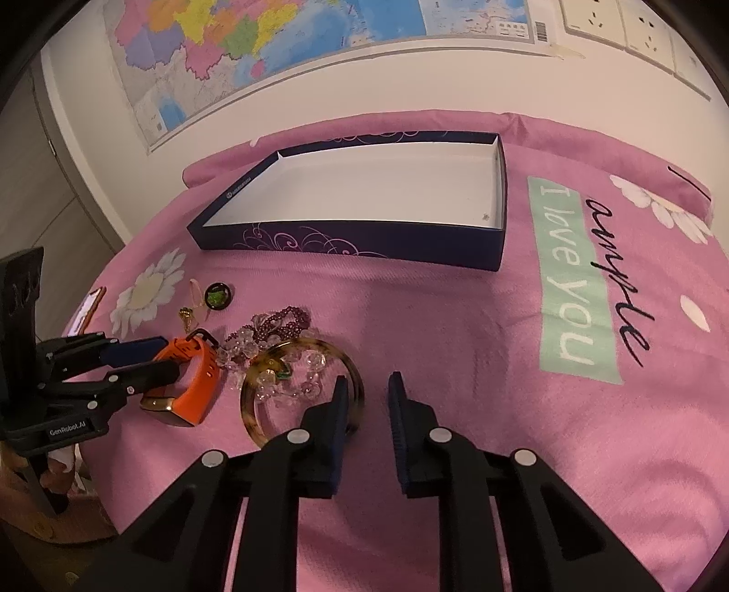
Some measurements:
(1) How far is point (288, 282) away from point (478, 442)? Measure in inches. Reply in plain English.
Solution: The Euclidean distance from point (288, 282) to point (478, 442) measures 6.2 inches.
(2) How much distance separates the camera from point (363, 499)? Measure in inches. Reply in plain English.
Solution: Point (363, 499) appears at a camera distance of 3.9 inches.
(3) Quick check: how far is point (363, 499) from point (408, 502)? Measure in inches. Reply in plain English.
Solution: The Euclidean distance from point (363, 499) to point (408, 502) measures 0.7 inches.
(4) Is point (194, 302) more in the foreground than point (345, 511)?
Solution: nope
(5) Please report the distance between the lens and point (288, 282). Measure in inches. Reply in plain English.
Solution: The distance between the lens and point (288, 282) is 7.6 inches.
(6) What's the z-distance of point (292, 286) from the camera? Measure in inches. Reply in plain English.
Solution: The camera is separated from point (292, 286) by 7.4 inches.
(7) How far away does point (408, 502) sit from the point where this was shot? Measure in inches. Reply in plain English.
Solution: In camera coordinates, point (408, 502) has a depth of 3.7 inches.
